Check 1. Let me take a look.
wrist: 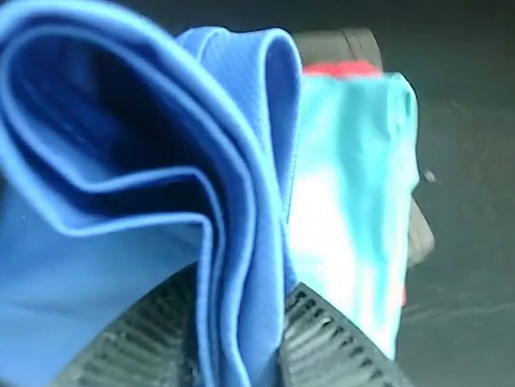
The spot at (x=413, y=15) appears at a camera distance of 34 cm.
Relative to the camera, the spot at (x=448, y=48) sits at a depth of 34 cm.
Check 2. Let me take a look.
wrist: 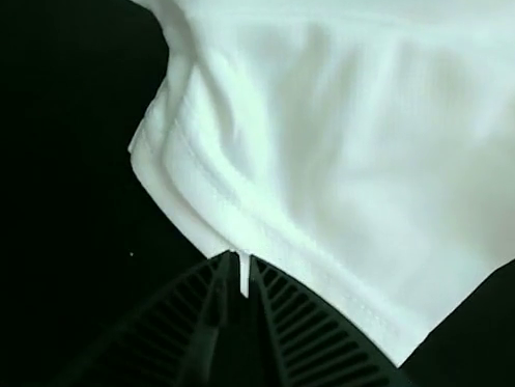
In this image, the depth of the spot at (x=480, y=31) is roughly 14 cm.
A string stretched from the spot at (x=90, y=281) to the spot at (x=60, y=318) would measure 2 cm.
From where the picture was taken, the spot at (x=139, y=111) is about 14 cm away.
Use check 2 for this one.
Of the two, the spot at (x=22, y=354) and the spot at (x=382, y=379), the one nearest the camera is the spot at (x=382, y=379).
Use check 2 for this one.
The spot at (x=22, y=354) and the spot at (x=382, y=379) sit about 14 cm from each other.
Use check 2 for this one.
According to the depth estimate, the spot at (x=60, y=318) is 17 cm from the camera.
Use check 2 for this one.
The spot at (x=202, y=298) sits 11 cm from the camera.
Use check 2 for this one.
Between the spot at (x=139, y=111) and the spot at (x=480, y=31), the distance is 11 cm.
